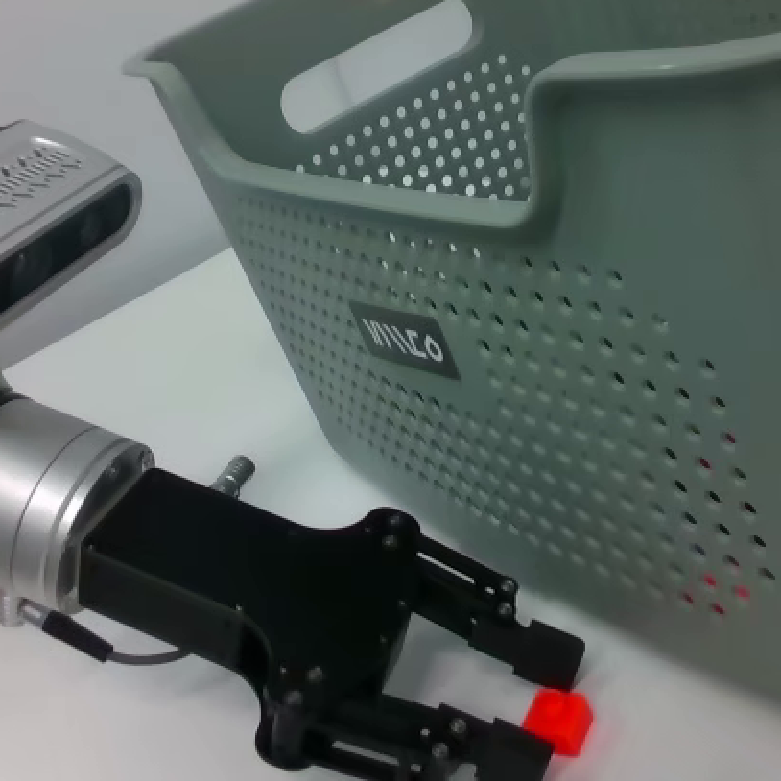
Considering only the image's vertical axis, the way the grey-green storage bin located at 716,292 lies from the small red block located at 559,714 is up.
Moving the small red block located at 559,714 over to the grey-green storage bin located at 716,292 requires a horizontal shift in the frame to the right.
